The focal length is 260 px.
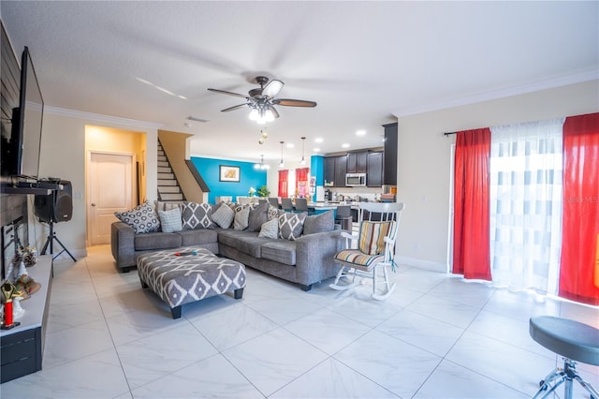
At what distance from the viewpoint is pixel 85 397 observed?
1470mm

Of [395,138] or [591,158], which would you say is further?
[395,138]

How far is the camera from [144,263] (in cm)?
289

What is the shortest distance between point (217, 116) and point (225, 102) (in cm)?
88

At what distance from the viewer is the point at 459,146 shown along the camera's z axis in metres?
3.70

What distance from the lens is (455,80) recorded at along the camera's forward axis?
123 inches

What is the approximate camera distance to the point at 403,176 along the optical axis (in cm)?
434

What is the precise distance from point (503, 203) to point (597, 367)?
1961 mm

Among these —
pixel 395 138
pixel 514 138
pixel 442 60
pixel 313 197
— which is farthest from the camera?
pixel 313 197

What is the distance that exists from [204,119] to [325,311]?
4150 millimetres

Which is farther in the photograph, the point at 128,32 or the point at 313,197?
the point at 313,197

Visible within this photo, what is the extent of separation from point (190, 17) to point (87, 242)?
5485mm

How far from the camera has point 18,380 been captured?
62.2 inches

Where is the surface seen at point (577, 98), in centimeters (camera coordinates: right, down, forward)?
(307, -111, 293)

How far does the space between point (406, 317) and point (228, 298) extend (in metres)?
1.82

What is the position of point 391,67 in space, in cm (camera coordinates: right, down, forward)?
(99, -141, 284)

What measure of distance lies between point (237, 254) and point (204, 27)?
2.98 metres

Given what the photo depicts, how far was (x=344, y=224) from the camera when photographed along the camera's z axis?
6137 mm

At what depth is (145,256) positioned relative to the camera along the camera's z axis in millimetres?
3086

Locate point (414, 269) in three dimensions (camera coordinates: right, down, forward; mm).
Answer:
(1759, 1070, 4059)

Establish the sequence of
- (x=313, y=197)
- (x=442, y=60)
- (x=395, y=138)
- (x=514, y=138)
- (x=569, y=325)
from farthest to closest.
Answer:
(x=313, y=197) > (x=395, y=138) > (x=514, y=138) > (x=442, y=60) > (x=569, y=325)

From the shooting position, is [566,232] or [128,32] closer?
[128,32]

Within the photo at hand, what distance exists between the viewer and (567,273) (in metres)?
2.93
